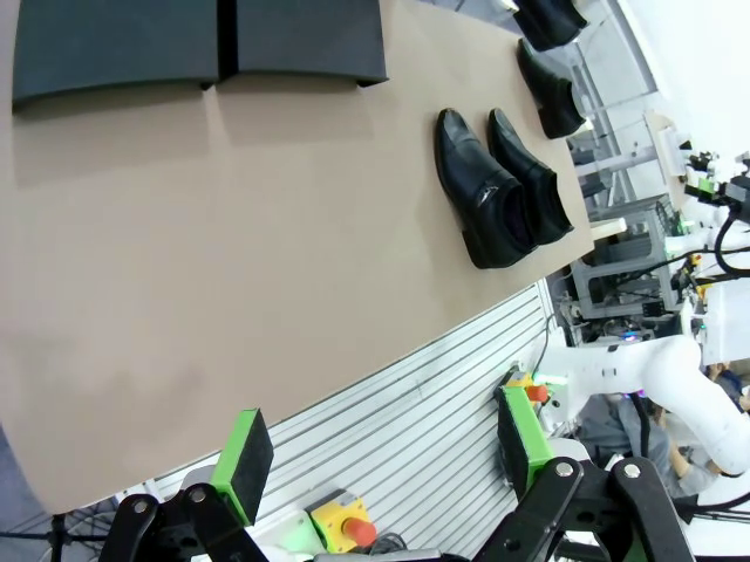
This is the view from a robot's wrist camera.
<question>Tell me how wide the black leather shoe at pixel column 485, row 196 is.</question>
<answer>It measures about 10.2 cm.</answer>
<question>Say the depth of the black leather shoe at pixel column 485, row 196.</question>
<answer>It's 61.4 cm away.</answer>
